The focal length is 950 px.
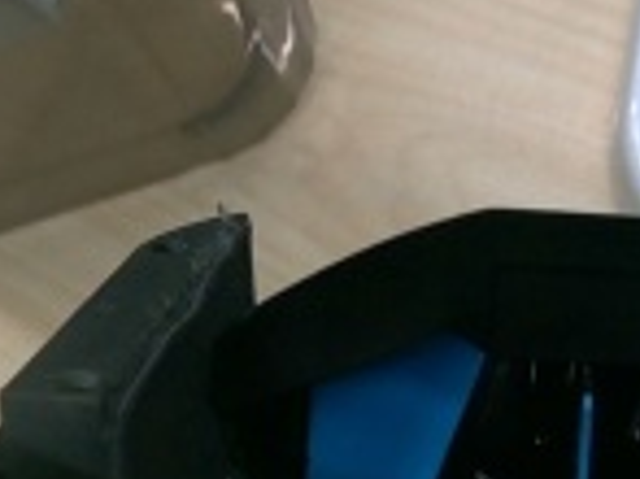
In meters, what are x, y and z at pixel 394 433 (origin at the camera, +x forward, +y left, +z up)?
(0.078, -0.006, -0.016)

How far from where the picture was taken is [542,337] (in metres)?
0.075

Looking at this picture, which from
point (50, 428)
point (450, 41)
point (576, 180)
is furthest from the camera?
point (450, 41)

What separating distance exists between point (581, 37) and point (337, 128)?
5.9 centimetres

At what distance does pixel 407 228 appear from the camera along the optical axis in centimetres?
20.1

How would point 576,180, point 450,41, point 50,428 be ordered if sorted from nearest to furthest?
point 50,428
point 576,180
point 450,41

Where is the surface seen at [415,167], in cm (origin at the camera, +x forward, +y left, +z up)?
(20.6, -2.1, 1.6)

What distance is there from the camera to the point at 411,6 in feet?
0.729

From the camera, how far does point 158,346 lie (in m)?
0.074

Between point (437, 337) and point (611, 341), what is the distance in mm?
14

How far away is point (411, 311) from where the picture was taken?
77mm

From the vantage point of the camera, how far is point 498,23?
8.43 inches

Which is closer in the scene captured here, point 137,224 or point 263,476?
point 263,476

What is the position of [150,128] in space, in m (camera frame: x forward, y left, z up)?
(0.194, 0.032, 0.022)

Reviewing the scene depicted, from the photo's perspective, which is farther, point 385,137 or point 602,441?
point 385,137

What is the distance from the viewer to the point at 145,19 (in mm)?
160

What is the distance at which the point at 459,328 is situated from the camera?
7.7 cm

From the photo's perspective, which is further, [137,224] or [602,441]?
[137,224]

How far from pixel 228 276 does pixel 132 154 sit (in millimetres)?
120

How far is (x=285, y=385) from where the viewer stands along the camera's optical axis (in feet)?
0.259

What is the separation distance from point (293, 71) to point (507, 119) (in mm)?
48
